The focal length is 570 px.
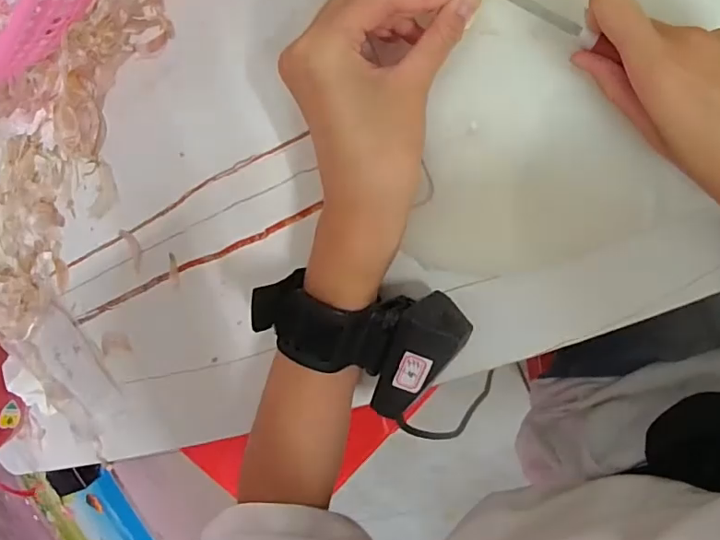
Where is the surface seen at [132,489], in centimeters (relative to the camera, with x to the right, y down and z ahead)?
(-63.4, 57.6, 134.9)

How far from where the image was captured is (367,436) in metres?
0.688

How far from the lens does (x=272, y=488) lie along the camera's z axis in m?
0.338

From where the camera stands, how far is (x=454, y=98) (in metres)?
0.271

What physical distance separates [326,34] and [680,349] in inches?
13.78

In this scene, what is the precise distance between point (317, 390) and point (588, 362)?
0.780ft

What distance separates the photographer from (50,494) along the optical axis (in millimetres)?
1014

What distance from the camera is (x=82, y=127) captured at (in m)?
0.351

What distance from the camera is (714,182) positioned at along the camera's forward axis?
18.7 centimetres

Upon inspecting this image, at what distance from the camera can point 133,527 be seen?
932 mm

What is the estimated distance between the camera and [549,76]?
249 mm

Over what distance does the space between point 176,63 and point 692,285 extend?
326 millimetres

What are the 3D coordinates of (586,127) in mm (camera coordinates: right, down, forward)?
(107, -69, 249)

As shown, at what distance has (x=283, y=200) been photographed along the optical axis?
1.048 feet

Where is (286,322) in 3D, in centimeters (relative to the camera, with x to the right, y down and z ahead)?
(-3.6, 2.5, 27.3)
